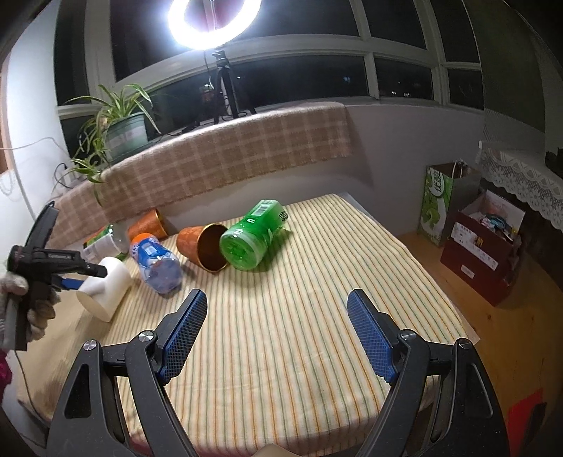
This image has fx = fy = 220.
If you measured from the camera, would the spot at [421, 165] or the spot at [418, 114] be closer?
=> The spot at [418, 114]
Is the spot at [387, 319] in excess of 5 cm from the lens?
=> Yes
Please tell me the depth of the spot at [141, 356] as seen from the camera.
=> 5.6 cm
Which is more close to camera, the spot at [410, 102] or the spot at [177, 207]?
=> The spot at [177, 207]
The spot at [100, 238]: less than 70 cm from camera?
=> Yes
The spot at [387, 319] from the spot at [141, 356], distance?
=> 9.9 cm
